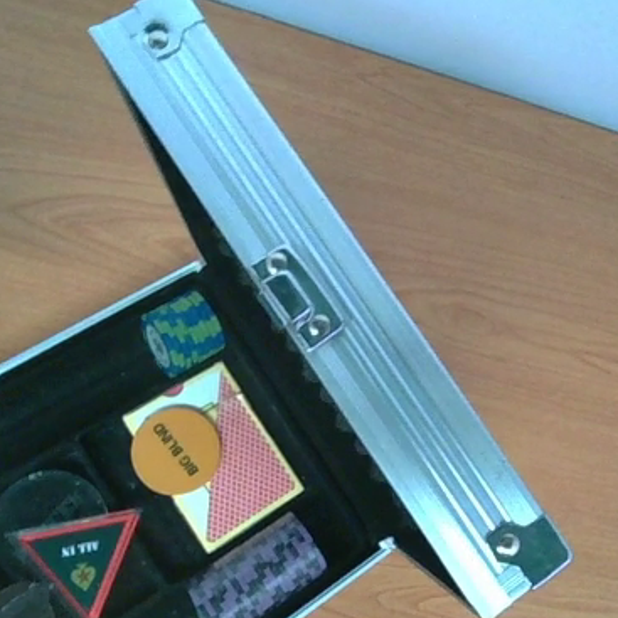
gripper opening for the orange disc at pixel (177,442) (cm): 5
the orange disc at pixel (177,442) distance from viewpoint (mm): 369
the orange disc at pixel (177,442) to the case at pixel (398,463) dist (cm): 22
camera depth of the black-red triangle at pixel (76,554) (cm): 35
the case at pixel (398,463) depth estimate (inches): 7
